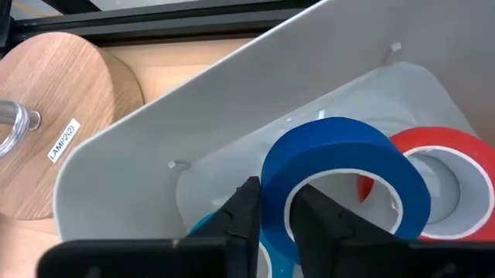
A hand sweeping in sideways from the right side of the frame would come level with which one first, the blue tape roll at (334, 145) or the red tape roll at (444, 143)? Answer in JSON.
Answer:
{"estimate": "the red tape roll"}
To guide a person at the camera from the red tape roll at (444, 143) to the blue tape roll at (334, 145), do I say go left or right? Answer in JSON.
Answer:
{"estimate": "left"}
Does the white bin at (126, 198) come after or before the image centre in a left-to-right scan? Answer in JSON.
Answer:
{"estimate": "before"}
